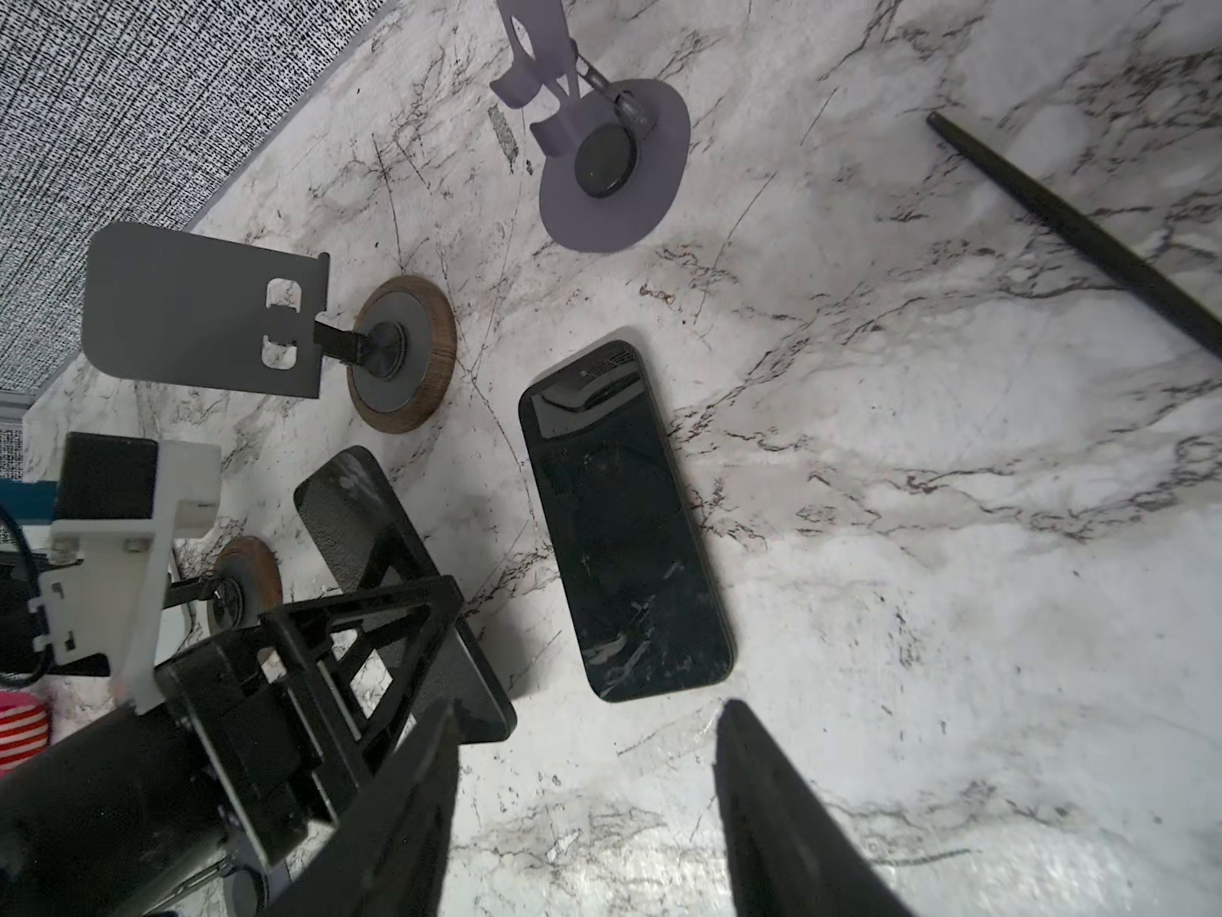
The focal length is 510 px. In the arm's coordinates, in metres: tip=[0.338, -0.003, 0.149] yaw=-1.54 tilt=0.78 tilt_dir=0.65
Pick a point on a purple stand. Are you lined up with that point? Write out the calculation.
Purple stand: at (611, 159)
Going straight down, the gripper lands at: (738, 612)
Offset right in the image ≈ -0.050 m
Offset up in the image ≈ 0.202 m
Image right, in the arm's axes = (cos(yaw), sin(yaw)) = (cos(-1.54), sin(-1.54)) = (0.031, -1.000)
Image up, in the arm's axes = (-sin(yaw), cos(yaw)) = (1.000, 0.031)
Move = offset right * image right + offset up * image up = -0.050 * (0.031, -1.000) + 0.202 * (1.000, 0.031) = (0.200, 0.056) m
New position = tip + move = (0.338, -0.003) + (0.200, 0.056) = (0.538, 0.053) m
Length of the move = sqrt(0.200^2 + 0.056^2) = 0.208 m
Lined up (within 0.02 m)? 0.208 >= 0.02, so no
